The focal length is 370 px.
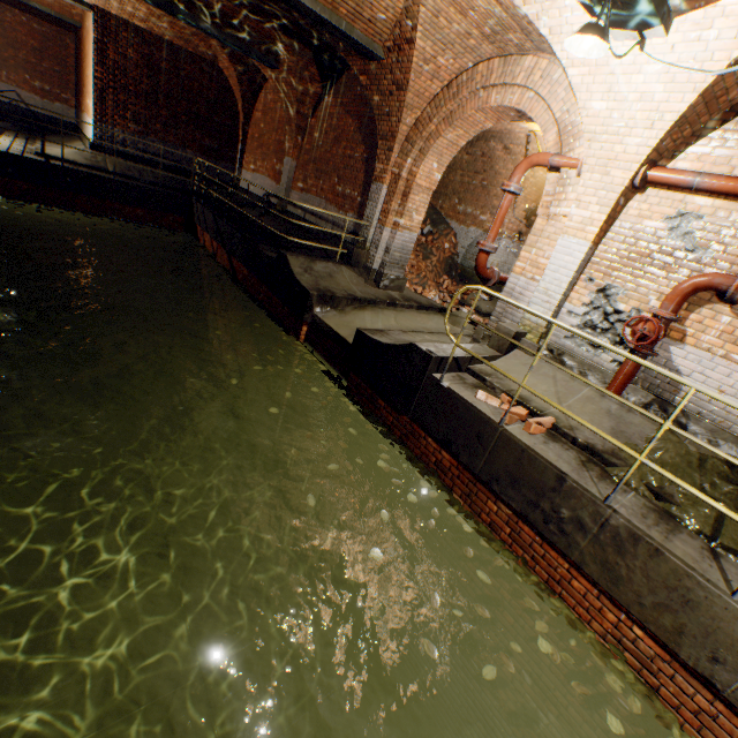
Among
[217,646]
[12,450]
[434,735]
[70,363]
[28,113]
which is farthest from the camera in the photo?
[28,113]

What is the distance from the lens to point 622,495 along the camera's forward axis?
3.73m

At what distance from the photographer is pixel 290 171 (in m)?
12.1

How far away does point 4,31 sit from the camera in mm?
16406

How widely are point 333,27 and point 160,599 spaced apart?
1042cm

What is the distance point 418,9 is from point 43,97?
22.0m

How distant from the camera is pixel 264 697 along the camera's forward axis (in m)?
5.46

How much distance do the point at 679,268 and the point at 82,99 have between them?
71.9 ft

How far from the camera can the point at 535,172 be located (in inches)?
419

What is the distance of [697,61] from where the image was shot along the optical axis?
391 centimetres

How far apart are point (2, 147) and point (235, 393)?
31.7 feet

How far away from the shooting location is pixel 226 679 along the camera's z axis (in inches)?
218

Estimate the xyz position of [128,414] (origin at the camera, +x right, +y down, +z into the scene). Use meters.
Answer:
(-6.53, 1.24, 10.02)

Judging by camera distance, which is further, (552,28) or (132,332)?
(132,332)

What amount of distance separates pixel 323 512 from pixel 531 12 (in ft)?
27.4

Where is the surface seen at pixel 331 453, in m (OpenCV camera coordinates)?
(-0.71, 1.61, 6.99)

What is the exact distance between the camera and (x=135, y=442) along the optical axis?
364 inches

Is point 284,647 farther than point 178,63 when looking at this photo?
No

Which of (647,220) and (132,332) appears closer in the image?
(647,220)

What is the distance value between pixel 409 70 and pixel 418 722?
10.7 m

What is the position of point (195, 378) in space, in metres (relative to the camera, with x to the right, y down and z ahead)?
(-5.44, 0.31, 11.56)

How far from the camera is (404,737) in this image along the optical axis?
5.14 m

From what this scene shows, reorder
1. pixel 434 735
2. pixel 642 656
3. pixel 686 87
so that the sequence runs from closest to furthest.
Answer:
pixel 642 656
pixel 686 87
pixel 434 735
